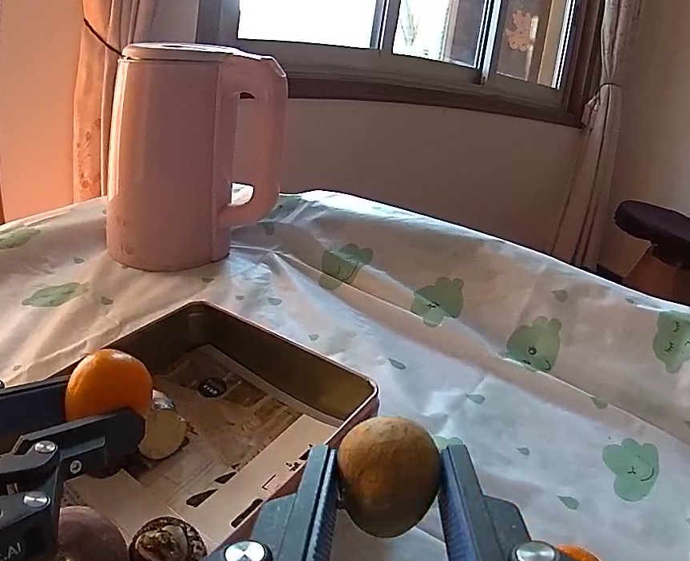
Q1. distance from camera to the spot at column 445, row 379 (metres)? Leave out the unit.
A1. 0.347

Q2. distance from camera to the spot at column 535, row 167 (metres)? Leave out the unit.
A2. 2.016

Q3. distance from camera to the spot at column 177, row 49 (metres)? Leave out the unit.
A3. 0.386

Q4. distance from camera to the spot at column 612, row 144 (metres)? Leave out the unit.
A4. 2.040

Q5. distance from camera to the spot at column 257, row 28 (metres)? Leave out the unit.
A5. 1.224

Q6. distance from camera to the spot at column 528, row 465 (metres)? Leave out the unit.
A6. 0.274

